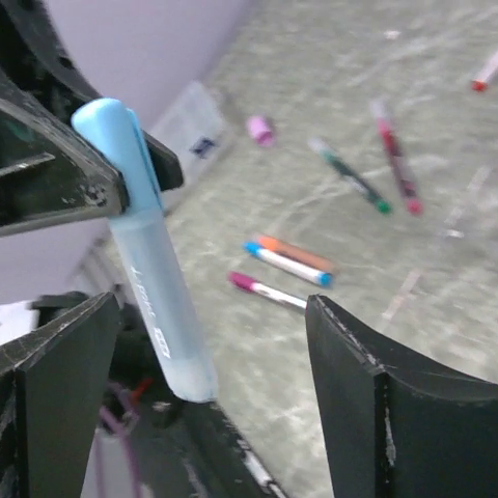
**Question:** Answer false or true: in the wrist camera view, the gripper is to the right of the orange highlighter at column 269, row 243.
**Answer:** false

**Question:** Knock the blue highlighter at column 104, row 119 into the orange highlighter at column 269, row 243: which way does the orange highlighter at column 269, row 243 go on camera, right or left?
**Answer:** right

**Question:** If a point cloud filter discards everything beyond a cutoff distance, which of the orange highlighter at column 269, row 243 or the blue highlighter at column 104, row 119 could survive while the other is cut?
**Answer:** the blue highlighter

**Question:** A graduated filter darkens the photo progressively toward its bottom edge. Which of the orange highlighter at column 269, row 243 or the blue highlighter at column 104, row 119 gets darkened more?
**Answer:** the orange highlighter

**Question:** If I tell someone to run a cable straight from the camera to one object, which needs more cable, the blue highlighter at column 104, row 119 or the orange highlighter at column 269, row 243?
**Answer:** the orange highlighter

**Question:** With y measured downward from the top of the image, whose center has the higher y number, the blue highlighter at column 104, row 119 or the orange highlighter at column 269, row 243?
**Answer:** the orange highlighter

